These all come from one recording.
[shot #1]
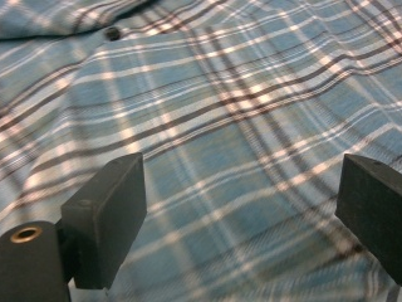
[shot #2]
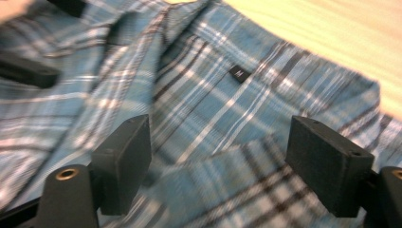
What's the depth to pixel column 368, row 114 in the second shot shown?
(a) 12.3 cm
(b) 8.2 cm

a

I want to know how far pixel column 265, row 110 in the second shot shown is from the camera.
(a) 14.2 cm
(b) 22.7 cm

a

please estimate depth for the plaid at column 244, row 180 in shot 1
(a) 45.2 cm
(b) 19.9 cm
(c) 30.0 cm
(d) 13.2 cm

d

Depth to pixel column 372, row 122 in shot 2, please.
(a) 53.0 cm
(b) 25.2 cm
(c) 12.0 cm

c

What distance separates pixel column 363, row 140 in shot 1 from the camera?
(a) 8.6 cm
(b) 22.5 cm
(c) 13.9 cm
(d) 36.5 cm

c

